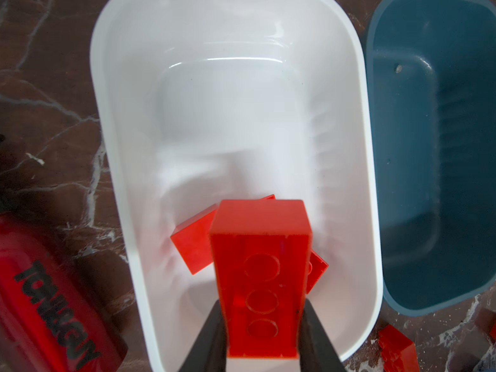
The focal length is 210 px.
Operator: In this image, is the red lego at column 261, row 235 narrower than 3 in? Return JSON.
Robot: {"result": true}
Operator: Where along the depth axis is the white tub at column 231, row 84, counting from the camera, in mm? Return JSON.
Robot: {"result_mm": 184}
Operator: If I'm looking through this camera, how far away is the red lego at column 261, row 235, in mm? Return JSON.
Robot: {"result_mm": 65}
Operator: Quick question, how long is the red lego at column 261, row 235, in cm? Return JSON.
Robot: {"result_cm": 6.3}
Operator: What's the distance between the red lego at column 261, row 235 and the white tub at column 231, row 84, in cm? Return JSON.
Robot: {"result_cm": 15.6}
